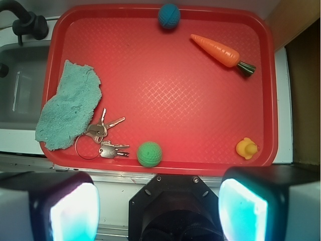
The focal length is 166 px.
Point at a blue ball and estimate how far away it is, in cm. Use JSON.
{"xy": [169, 16], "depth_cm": 29.8}
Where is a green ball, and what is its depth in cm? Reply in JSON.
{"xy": [149, 154], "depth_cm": 26.9}
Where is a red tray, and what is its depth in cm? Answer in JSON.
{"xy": [160, 95], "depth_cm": 30.6}
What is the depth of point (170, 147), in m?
0.298
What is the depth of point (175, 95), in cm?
30.6
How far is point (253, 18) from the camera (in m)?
0.304
